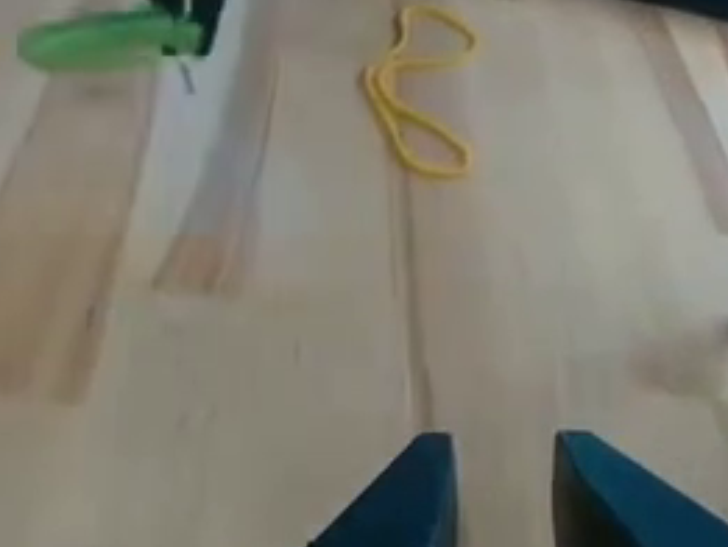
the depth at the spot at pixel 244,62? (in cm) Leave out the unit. 39.8
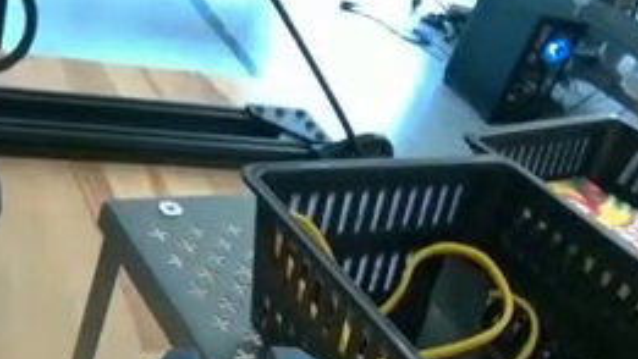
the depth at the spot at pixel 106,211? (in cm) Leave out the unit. 29.1
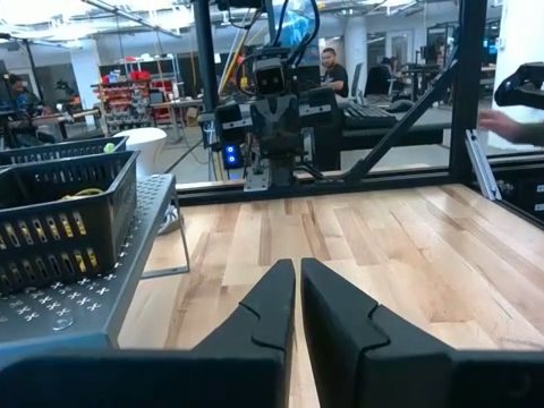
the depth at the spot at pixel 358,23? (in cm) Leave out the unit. 344.1
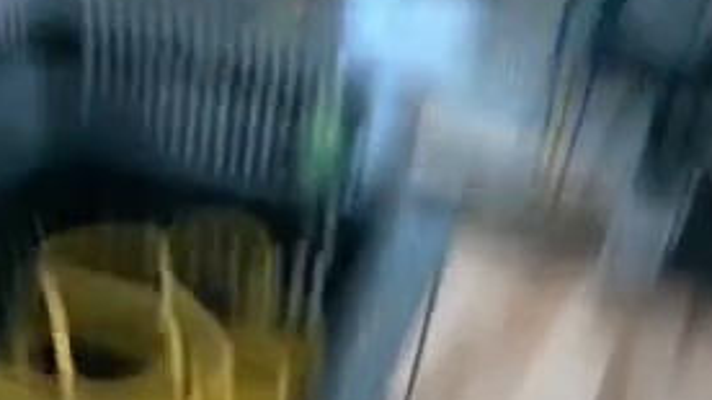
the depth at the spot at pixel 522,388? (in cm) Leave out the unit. 46.3
